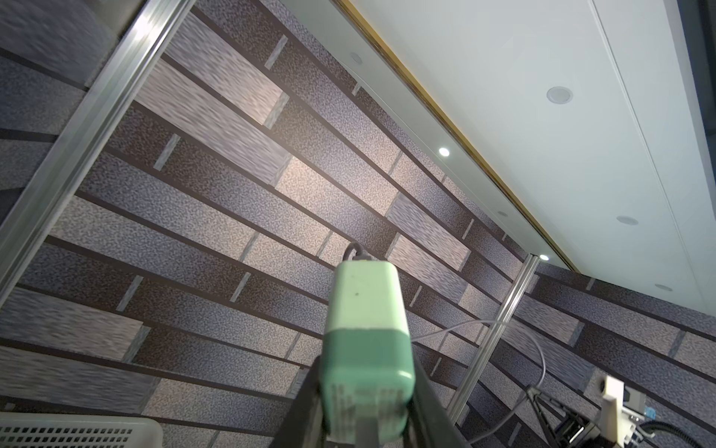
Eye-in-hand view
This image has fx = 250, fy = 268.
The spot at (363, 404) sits 0.07 m from the camera.
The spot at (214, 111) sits 0.48 m from the camera.
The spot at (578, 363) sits 0.74 m from the camera.
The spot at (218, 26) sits 0.46 m from the camera.
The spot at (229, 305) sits 0.56 m from the camera.
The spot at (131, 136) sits 0.44 m from the camera.
